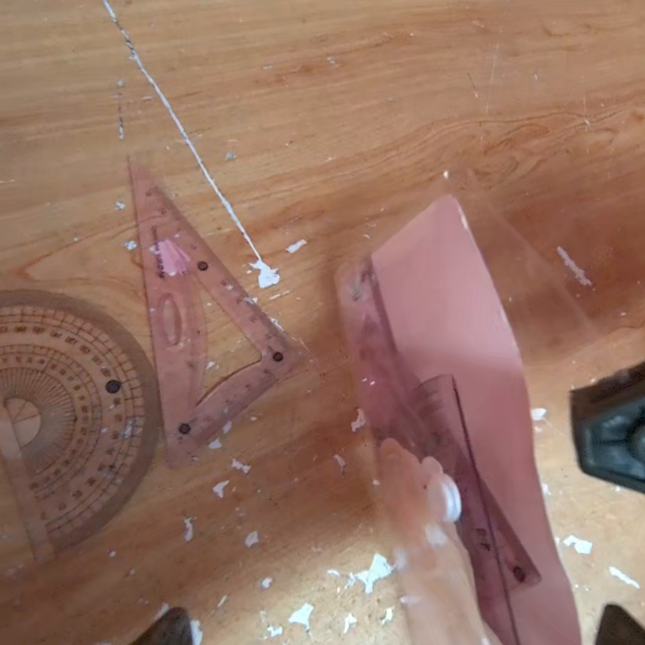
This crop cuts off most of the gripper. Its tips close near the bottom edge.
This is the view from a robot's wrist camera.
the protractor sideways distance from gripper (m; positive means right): -0.12
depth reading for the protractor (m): 0.17
